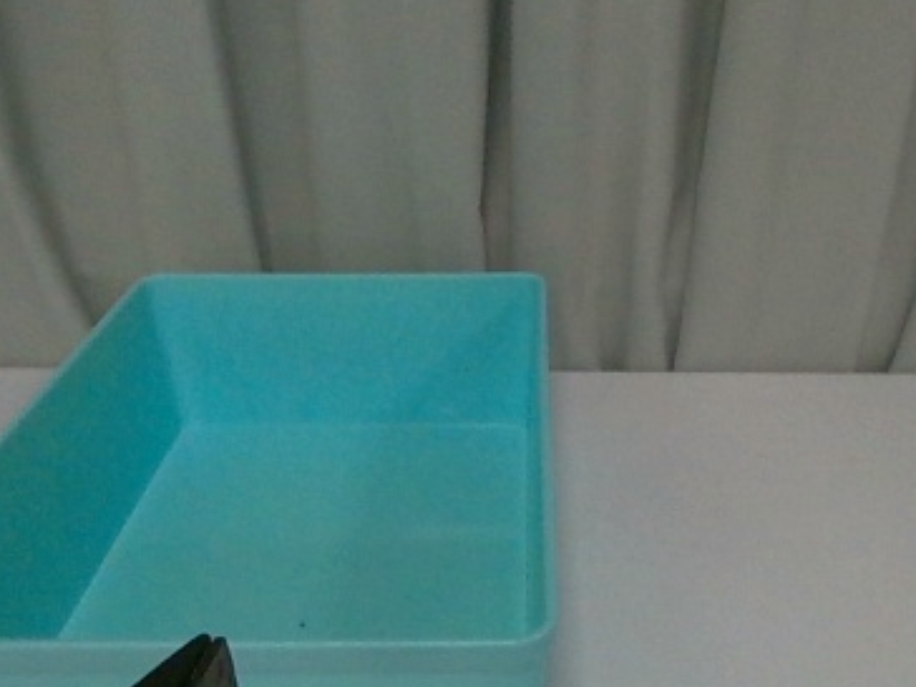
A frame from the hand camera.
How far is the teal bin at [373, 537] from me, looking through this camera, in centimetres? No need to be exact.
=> 53
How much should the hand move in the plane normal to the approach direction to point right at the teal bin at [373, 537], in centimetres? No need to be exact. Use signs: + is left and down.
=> [9, 24]
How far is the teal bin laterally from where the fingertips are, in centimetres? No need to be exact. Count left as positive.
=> 9
